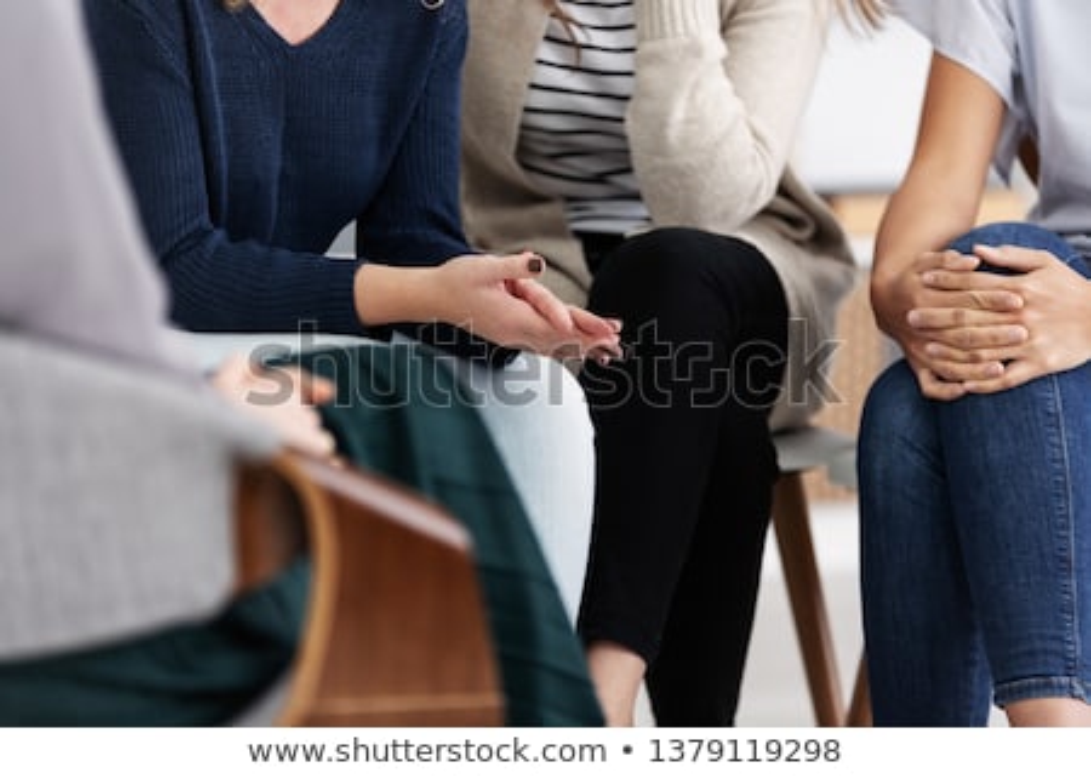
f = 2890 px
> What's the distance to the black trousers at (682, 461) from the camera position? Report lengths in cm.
The black trousers at (682, 461) sits 268.2 cm from the camera.
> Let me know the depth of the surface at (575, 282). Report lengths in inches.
In this image, the depth of the surface at (575, 282) is roughly 117.2 in.
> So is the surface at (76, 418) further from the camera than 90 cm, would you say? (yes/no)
yes
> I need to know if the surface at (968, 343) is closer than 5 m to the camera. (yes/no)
yes
